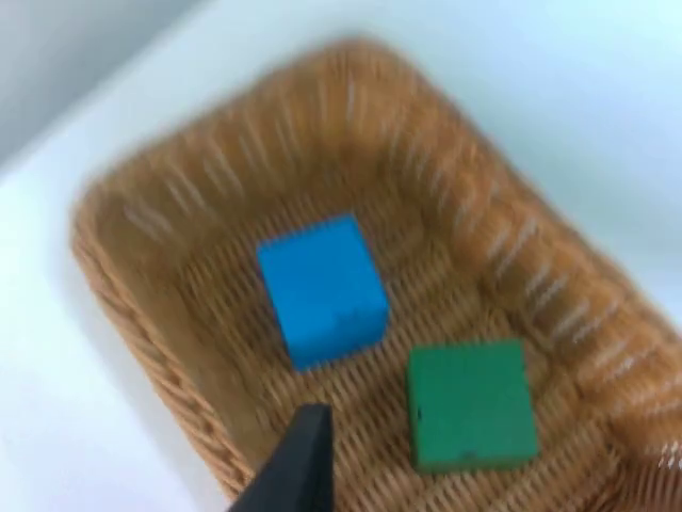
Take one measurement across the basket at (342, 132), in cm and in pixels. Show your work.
Physical size ~ 19.6 cm
Edges: (209, 467), (565, 225)
Size in pixels = sqrt((565 - 209)**2 + (467 - 225)**2) = 430 px
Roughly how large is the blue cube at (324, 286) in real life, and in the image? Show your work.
Physical size ~ 6.9 cm
Edges: (305, 229), (347, 353)
Size in pixels = sqrt((347 - 305)**2 + (353 - 229)**2) = 131 px
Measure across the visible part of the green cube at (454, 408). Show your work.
Physical size ~ 5.3 cm
Edges: (409, 411), (531, 403)
Size in pixels = sqrt((531 - 409)**2 + (411 - 403)**2) = 122 px
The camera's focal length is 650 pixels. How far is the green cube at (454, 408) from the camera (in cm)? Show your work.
Depth = focal length * physical size / size in pixels = 650 * 5.3 / 122 = 28.2 cm
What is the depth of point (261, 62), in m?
0.430
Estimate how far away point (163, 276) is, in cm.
35.4
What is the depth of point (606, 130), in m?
0.411
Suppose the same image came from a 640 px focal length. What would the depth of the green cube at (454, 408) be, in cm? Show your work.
Depth = focal length * physical size / size in pixels = 640 * 5.3 / 122 = 27.8 cm
